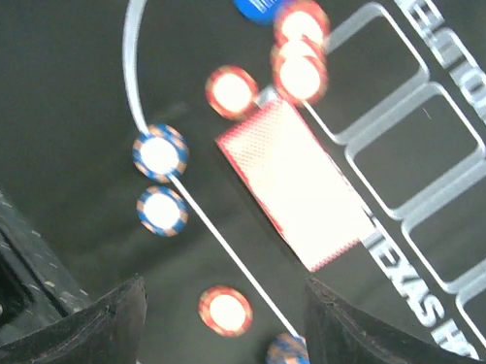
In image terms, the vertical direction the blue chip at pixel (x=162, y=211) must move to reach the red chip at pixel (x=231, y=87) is up.
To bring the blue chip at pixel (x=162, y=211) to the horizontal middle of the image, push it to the right.
